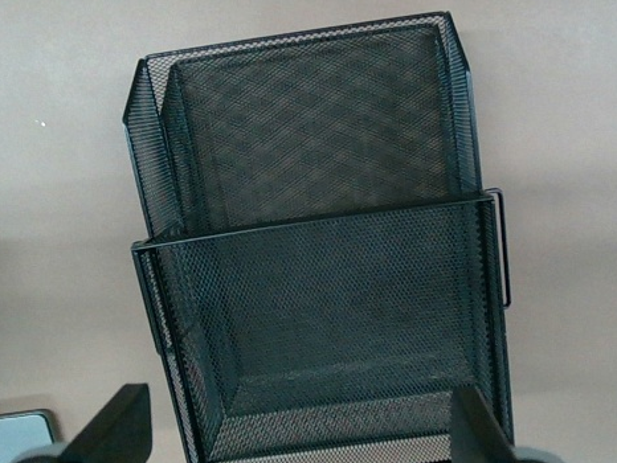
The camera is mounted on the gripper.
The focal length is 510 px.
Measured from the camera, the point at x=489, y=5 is 17.3 inches away.
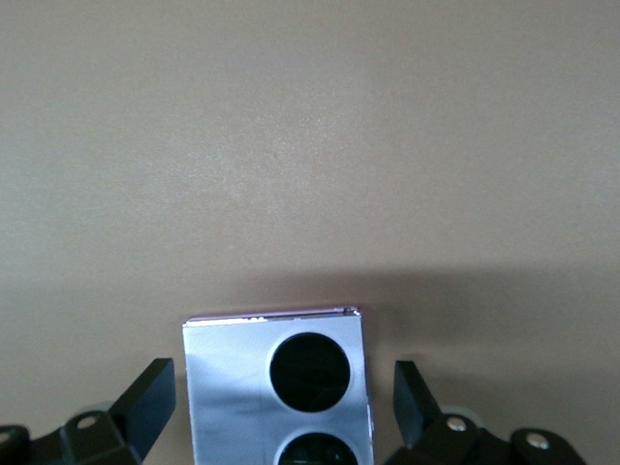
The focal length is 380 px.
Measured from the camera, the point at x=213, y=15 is 6.8 inches away.
